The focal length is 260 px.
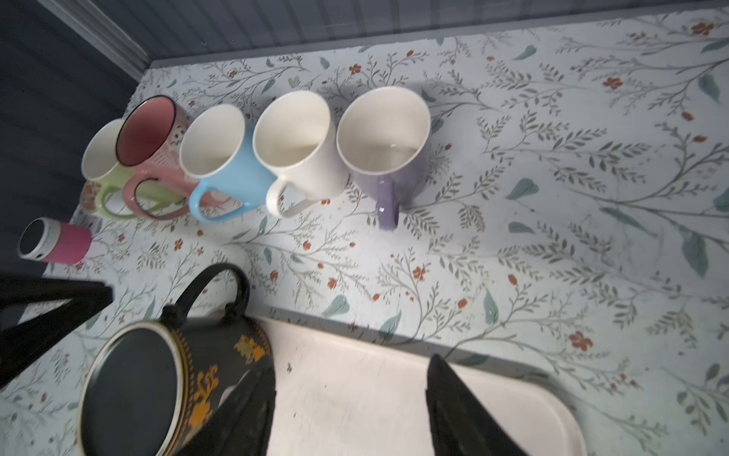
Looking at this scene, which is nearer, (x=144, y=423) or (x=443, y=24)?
(x=144, y=423)

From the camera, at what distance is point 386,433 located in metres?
0.230

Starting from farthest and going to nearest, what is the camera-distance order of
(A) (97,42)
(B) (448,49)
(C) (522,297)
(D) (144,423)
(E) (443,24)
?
(A) (97,42) → (E) (443,24) → (B) (448,49) → (C) (522,297) → (D) (144,423)

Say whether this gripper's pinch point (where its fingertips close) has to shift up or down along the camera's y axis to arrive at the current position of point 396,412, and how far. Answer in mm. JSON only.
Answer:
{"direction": "down", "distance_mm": 111}

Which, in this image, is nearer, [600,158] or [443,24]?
[600,158]

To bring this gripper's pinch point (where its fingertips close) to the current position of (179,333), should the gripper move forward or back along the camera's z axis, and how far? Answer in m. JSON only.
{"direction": "forward", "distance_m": 0.106}

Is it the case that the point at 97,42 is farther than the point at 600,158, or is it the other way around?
the point at 97,42

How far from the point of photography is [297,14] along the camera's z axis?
1.368 feet

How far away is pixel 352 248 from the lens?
29.6 centimetres

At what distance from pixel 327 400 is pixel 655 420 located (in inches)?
10.08

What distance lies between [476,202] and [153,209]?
1.414ft

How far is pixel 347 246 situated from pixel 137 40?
664 millimetres

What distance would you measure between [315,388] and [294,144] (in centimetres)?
24.4

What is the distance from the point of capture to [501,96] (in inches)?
11.73

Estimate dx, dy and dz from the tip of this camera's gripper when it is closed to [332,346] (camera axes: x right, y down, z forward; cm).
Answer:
(-1.9, 7.1, 17.2)

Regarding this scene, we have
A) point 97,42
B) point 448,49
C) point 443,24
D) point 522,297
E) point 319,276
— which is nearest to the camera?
point 522,297

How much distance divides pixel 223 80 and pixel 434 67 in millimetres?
366

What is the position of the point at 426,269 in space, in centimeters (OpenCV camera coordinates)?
(7.8, 4.6, 26.5)

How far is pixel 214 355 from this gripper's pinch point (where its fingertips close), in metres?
0.170

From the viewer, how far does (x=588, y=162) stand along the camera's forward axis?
250mm

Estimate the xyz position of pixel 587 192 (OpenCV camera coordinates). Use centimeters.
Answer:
(22.5, -2.7, 24.3)

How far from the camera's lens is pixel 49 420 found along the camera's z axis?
34.9 centimetres

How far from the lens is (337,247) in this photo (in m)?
0.302

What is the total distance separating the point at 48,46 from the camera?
18.77 inches

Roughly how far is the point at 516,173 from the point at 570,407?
0.641 feet

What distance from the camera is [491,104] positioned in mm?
298

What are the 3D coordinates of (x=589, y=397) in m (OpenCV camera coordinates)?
(0.187, 0.129, 0.200)
